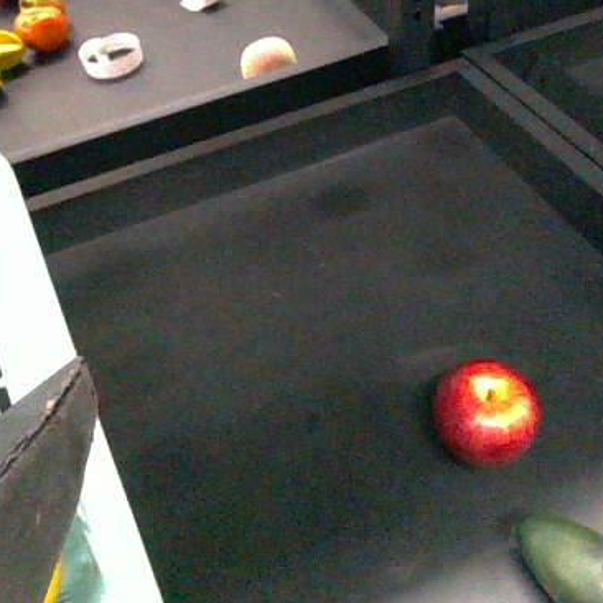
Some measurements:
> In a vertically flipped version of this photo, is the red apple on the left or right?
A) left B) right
B
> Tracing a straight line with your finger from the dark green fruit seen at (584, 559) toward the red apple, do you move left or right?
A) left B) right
A
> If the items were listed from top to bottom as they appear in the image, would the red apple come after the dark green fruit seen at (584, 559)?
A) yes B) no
B
